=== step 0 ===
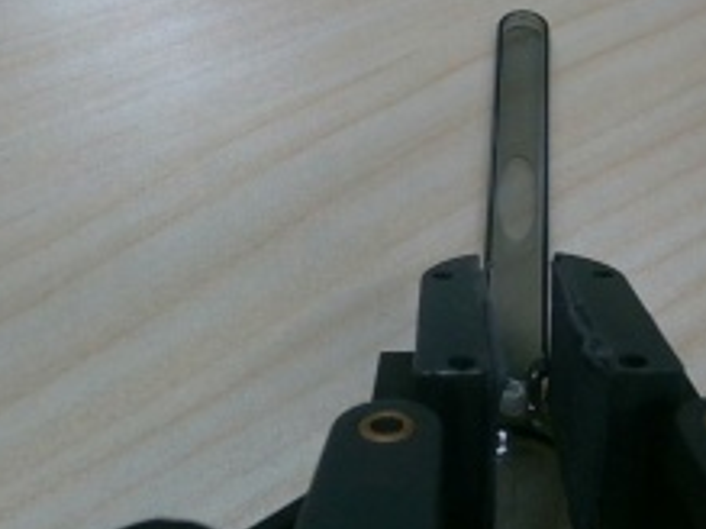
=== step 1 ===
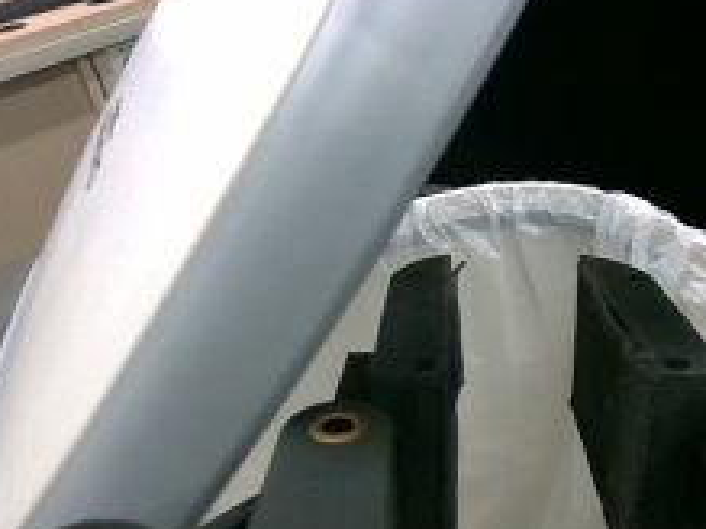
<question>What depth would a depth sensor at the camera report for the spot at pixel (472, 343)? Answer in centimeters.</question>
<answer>29.6</answer>
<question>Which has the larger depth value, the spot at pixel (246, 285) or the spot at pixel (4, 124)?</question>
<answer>spot at pixel (4, 124)</answer>
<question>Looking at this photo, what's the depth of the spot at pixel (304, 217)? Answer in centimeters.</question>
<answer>7.2</answer>
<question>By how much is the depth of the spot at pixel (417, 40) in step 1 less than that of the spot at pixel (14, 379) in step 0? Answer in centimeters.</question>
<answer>5.8</answer>
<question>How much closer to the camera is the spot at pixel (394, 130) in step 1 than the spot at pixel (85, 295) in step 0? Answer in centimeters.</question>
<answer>6.2</answer>
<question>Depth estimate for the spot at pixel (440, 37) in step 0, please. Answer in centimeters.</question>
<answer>15.3</answer>
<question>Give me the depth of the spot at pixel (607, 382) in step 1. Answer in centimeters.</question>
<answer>8.5</answer>
